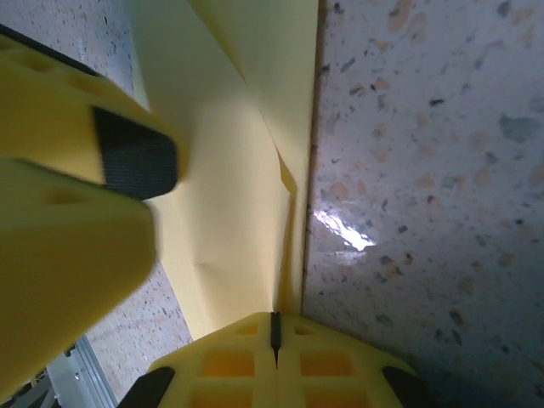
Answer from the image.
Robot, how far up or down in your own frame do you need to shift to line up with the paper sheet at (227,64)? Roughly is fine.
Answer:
Go 0.07 m up.
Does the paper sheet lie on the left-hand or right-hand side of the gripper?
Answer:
Left, that's it.
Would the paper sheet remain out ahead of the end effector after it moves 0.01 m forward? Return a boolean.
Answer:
true
